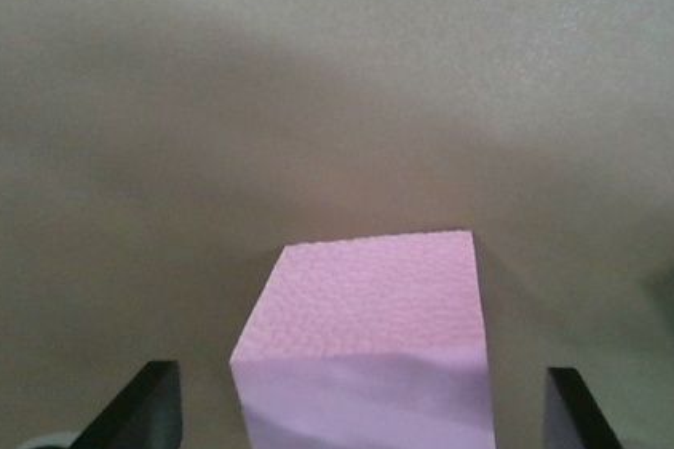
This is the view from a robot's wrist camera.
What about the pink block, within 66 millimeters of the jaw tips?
Yes
